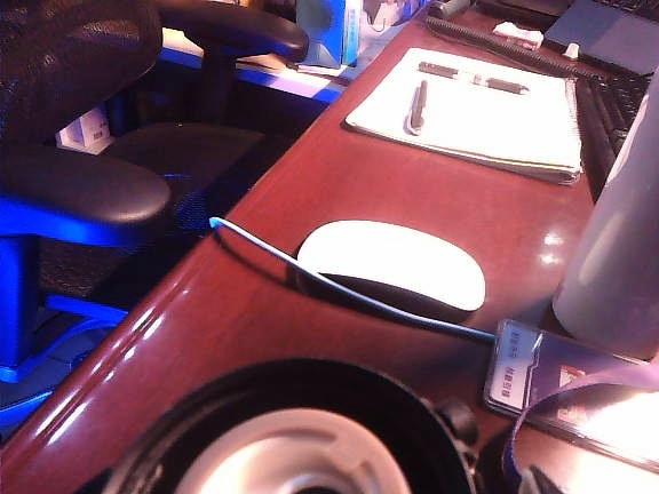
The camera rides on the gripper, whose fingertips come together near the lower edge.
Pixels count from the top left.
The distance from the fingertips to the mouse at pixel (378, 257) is 0.224 m.
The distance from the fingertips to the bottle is 0.217 m.
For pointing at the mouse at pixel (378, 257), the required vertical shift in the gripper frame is down.
